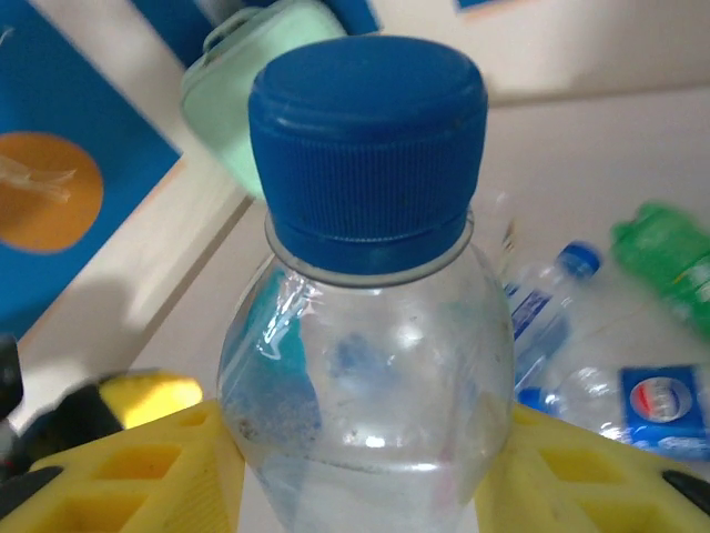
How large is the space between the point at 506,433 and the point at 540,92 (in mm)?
614

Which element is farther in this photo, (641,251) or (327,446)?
(641,251)

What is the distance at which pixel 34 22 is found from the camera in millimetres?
565

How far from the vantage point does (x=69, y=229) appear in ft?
2.066

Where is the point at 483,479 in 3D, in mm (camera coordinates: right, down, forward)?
(24, 39, 80)

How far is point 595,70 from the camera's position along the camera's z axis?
523mm

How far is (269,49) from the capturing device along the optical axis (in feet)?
1.942

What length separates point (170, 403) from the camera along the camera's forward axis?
0.290m

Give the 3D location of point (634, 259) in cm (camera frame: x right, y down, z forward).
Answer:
(22.1, -0.6, 34.0)

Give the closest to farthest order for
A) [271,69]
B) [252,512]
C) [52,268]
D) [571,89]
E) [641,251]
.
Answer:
1. [271,69]
2. [641,251]
3. [252,512]
4. [571,89]
5. [52,268]

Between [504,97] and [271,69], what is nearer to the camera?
[271,69]

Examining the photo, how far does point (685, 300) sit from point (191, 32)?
763mm

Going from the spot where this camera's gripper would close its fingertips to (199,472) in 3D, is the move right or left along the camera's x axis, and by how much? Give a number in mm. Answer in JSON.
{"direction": "left", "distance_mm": 25}

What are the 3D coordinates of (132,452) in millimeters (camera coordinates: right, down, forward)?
(-36, 31, 71)

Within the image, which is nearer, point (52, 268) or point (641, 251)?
point (641, 251)

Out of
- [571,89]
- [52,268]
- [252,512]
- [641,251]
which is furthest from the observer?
[52,268]

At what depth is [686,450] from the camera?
25.2 cm

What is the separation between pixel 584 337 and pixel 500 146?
28.8 cm

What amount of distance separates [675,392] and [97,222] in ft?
2.354

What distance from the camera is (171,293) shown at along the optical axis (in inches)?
29.55

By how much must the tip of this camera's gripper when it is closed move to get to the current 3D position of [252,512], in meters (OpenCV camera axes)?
(-0.097, 0.199, 0.316)

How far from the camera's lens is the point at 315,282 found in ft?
0.216

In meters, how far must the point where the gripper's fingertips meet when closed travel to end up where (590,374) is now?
0.265

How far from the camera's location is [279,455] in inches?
2.73

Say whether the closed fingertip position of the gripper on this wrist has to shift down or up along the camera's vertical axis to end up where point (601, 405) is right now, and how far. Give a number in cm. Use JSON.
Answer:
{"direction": "down", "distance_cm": 5.7}

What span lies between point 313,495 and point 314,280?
0.038 m

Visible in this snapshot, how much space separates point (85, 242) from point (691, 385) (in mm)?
726
